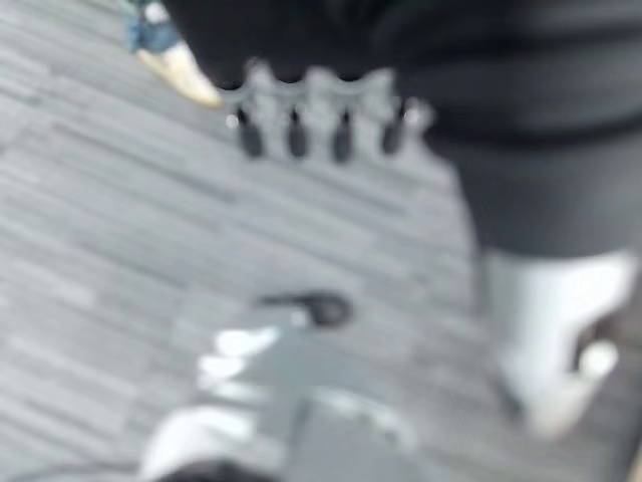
From the camera, how far is point (13, 263)? In mm, please. Reply in plain English.
It's about 632 mm away.
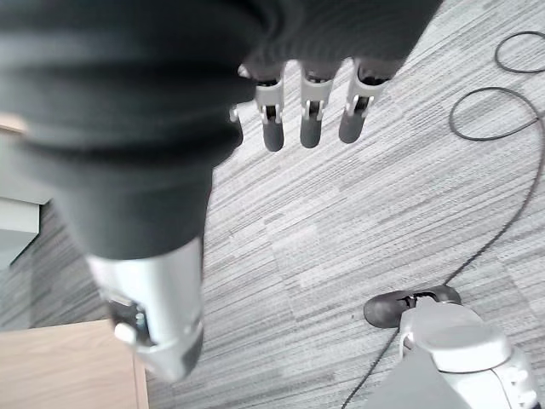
From the camera, how far is point (275, 67)? In mm, please. Reply in plain English.
It's about 111 mm away.
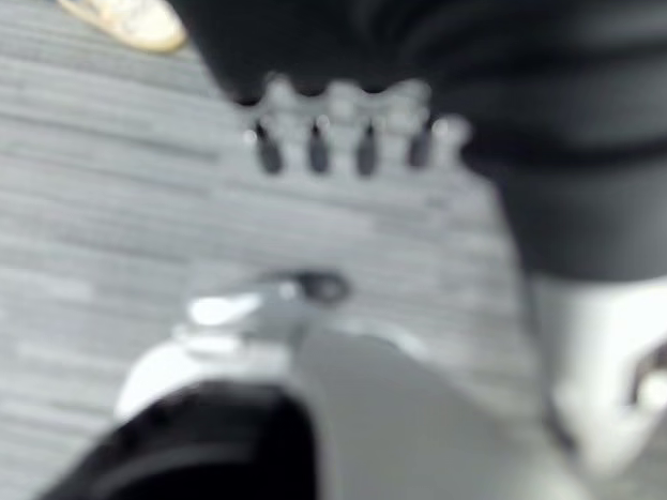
From the camera, how far is point (597, 414)? In mm, please. Reply in plain English.
It's about 169 mm away.
